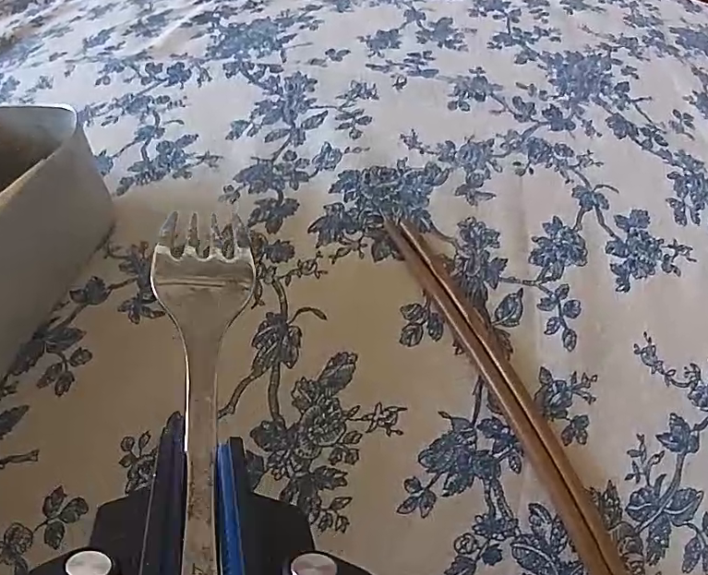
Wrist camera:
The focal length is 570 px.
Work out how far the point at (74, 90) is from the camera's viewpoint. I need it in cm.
34.2
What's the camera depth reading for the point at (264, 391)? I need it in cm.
18.4
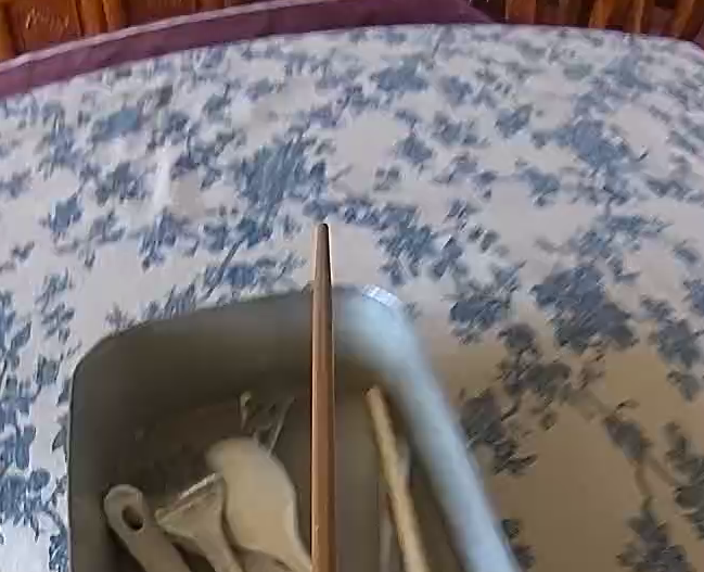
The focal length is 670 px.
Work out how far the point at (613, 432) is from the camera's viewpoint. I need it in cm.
26.7
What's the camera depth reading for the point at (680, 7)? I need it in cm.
81.4
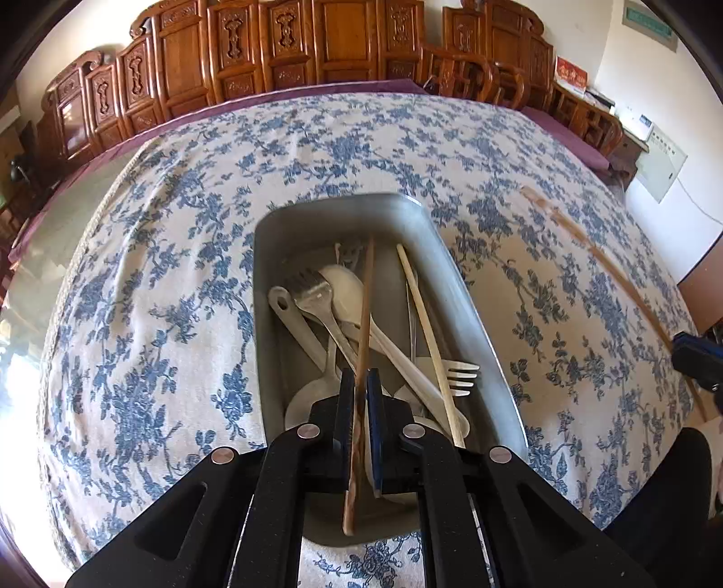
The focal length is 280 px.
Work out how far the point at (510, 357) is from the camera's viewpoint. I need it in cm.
19.2
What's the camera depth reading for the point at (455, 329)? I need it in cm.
18.0
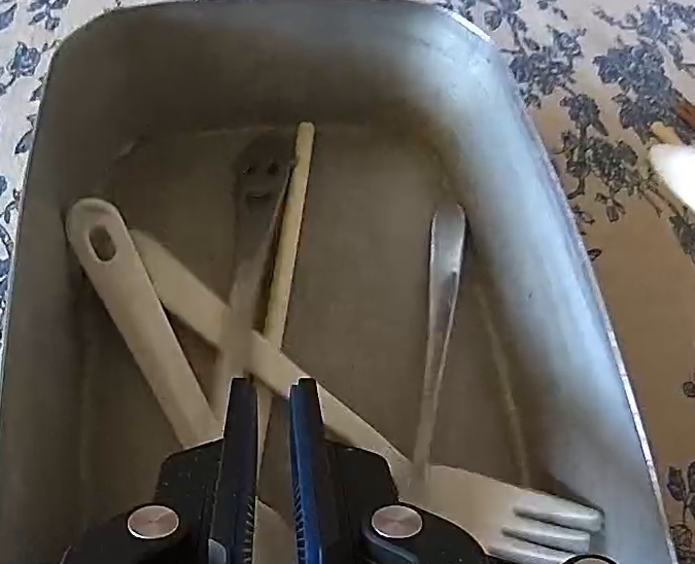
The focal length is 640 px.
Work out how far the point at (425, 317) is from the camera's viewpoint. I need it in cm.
18.2
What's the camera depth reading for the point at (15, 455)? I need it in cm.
10.3
